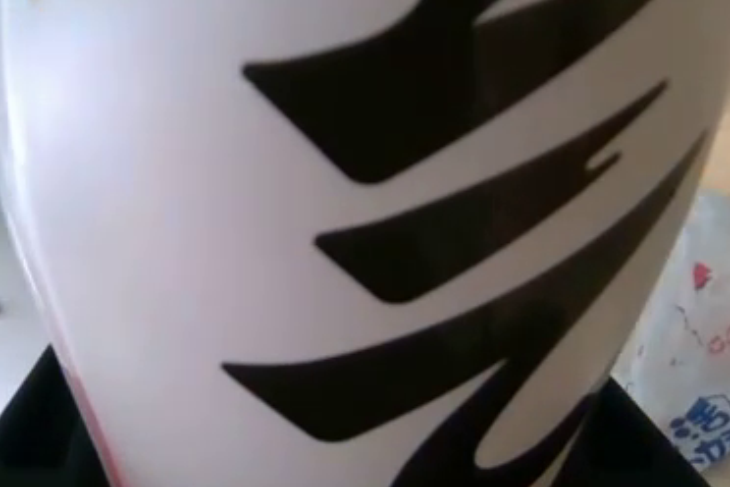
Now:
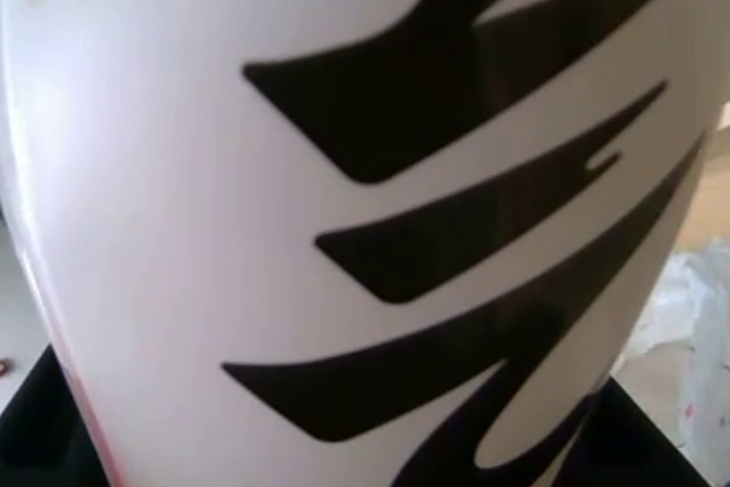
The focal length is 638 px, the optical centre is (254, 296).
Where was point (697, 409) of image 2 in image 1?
[649, 349]
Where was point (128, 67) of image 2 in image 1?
moved
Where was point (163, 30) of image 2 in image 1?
moved
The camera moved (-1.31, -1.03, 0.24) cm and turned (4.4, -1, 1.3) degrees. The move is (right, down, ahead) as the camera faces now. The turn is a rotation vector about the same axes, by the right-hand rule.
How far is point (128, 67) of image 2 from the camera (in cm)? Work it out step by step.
In image 1: it moved, so can't triangulate
Depth by eye: about 4.7 cm
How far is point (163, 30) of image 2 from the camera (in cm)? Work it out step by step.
In image 1: it moved, so can't triangulate
Depth by eye: about 4.5 cm
